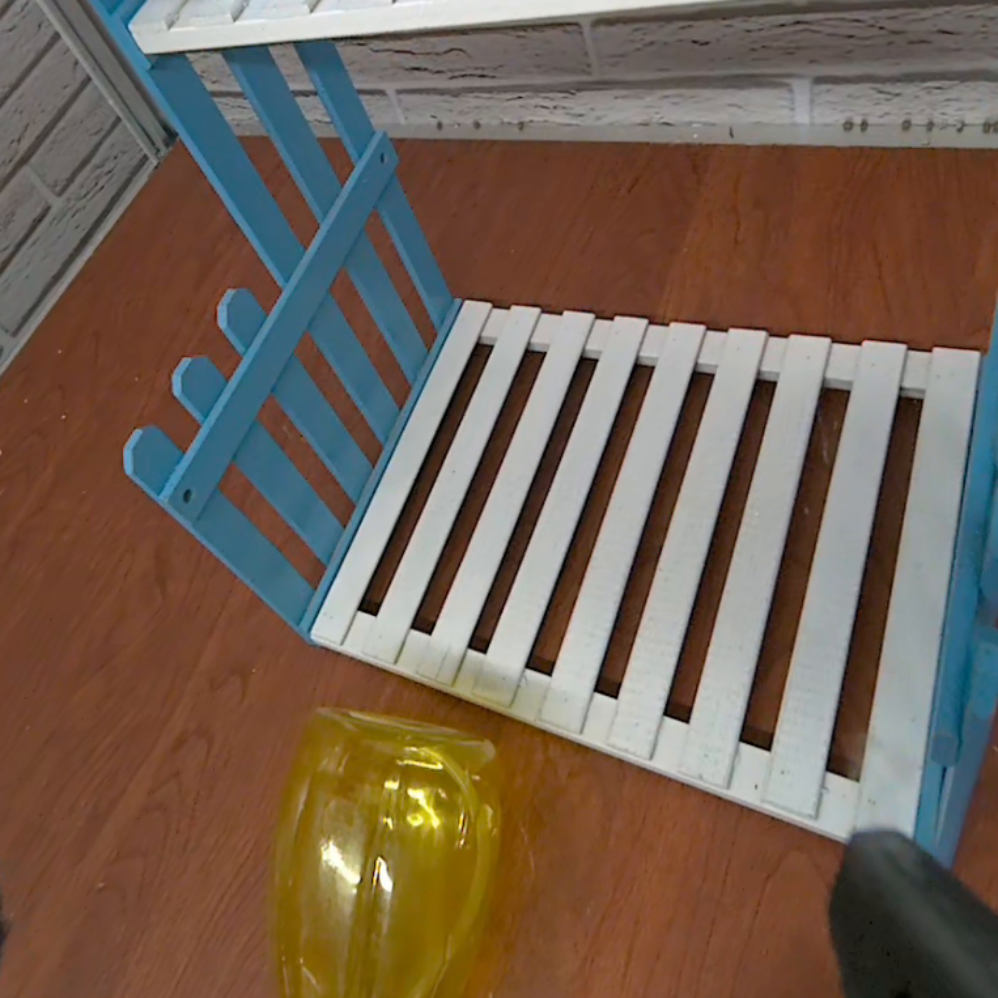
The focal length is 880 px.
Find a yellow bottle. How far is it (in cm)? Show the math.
Position in the image: (393, 822)
Edges: (275, 938), (466, 971)
Span in pixels = sqrt((466 - 275)**2 + (971 - 938)**2) = 194 px
Actual span ~ 7.2 cm
Depth = focal length * actual span / span in pixels = 880 * 7.2 / 194 = 32.7 cm
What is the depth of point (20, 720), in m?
0.523
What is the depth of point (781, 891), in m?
0.337
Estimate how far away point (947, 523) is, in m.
0.375
